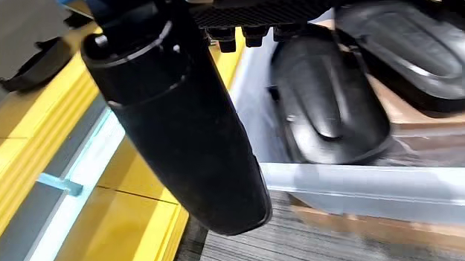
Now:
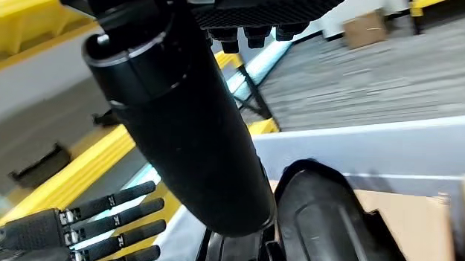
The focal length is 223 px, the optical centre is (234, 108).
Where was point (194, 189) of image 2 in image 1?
on the gripper
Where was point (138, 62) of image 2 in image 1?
on the gripper
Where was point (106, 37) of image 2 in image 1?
on the gripper
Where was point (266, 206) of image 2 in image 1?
on the gripper
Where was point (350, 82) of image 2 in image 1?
out of view
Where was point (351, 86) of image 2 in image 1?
out of view
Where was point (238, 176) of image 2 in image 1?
on the gripper
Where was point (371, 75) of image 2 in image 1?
out of view
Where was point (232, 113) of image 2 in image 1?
on the gripper
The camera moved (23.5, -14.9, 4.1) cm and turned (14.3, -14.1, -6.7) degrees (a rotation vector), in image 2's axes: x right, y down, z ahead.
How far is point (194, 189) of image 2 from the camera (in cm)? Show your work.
Match in image 1: it moves with the camera, so can't triangulate
Depth ≈ 7.8 cm
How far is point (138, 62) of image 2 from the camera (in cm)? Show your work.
Match in image 1: it moves with the camera, so can't triangulate
Depth ≈ 5.3 cm
